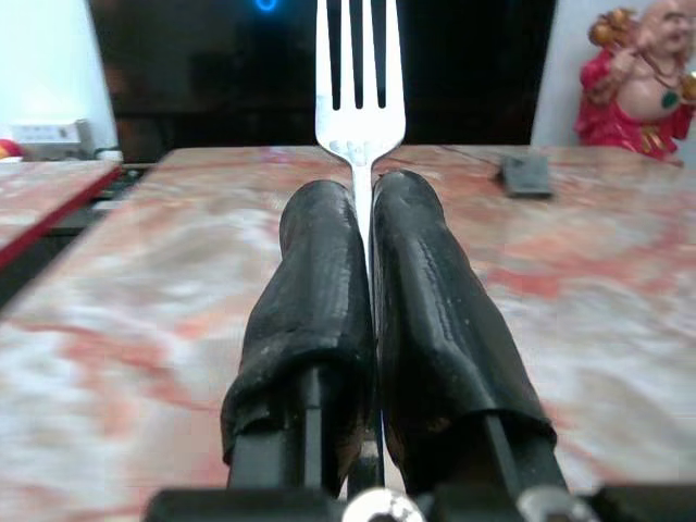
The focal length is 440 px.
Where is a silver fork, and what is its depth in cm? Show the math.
Position in the image: (363, 135)
Opposite edges: (318, 139), (401, 139)
Span in pixels = 401 - 318 = 83 px
Real span ≈ 2.1 cm
Depth = focal length · real span / span in pixels = 440 · 2.1 / 83 = 11.1 cm
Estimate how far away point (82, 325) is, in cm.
32.5
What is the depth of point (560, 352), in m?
0.306
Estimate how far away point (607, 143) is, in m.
1.163
